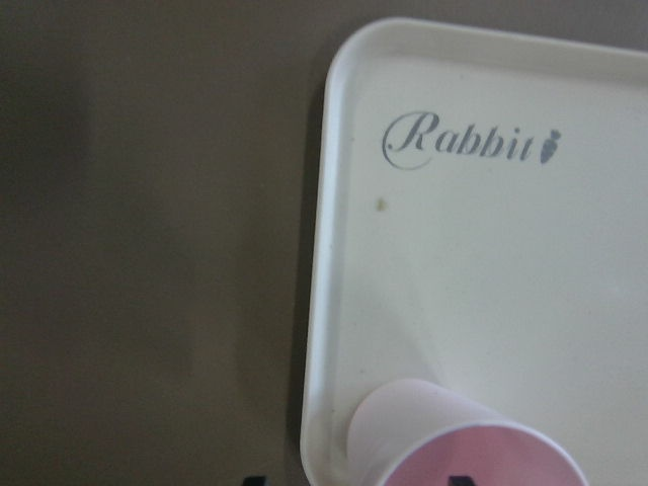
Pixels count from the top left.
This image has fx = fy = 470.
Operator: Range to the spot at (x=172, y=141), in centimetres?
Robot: I'd estimate 21.1 centimetres.
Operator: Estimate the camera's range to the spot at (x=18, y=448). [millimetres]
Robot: 205 millimetres, roughly.
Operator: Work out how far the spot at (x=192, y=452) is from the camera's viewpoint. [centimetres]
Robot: About 21.4 centimetres.
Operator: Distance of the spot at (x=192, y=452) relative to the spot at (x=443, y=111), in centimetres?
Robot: Roughly 19.6 centimetres.
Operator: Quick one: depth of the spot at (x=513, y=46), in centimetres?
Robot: About 21.9 centimetres from the camera.
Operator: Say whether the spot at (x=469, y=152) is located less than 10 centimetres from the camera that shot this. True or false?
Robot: false
